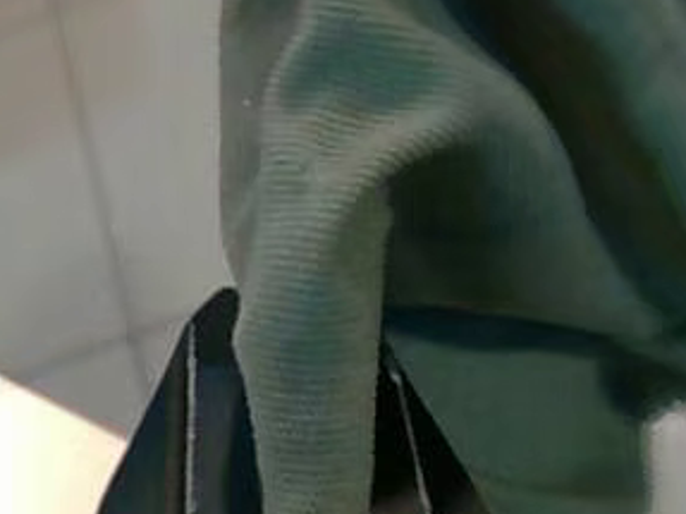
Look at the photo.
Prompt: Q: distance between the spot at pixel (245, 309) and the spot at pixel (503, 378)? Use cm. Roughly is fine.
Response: Approx. 6 cm.

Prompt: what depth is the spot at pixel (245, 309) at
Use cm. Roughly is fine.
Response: Approx. 7 cm.

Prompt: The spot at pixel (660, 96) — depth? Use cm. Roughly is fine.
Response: Approx. 11 cm.

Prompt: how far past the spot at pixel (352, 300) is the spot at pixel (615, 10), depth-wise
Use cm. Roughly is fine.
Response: Approx. 3 cm.

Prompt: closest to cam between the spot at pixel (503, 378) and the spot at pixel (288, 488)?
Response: The spot at pixel (288, 488).

